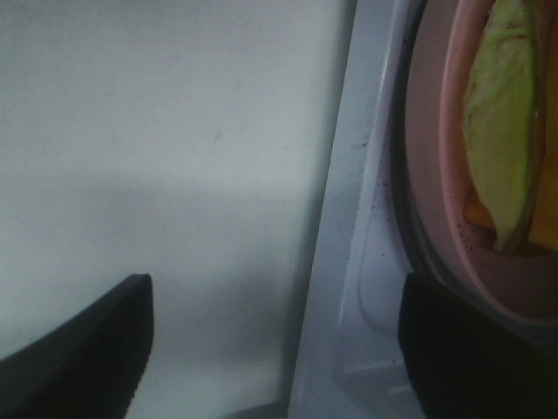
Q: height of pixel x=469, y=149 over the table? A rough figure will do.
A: 7 centimeters
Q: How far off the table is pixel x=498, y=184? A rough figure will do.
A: 8 centimeters
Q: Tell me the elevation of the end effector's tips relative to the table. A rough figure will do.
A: 10 centimeters
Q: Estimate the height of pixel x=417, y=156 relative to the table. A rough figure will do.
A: 8 centimeters
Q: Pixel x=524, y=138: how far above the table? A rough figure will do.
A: 8 centimeters
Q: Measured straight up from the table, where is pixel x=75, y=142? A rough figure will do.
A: 0 centimeters
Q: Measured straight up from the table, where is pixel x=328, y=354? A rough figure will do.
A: 5 centimeters
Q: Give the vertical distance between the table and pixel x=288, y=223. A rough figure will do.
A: 0 centimeters
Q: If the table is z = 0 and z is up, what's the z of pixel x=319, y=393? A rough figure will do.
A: 5 centimeters
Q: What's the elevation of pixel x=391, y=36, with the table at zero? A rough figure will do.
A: 5 centimeters
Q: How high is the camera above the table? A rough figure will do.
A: 20 centimeters
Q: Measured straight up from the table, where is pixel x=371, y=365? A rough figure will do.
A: 5 centimeters
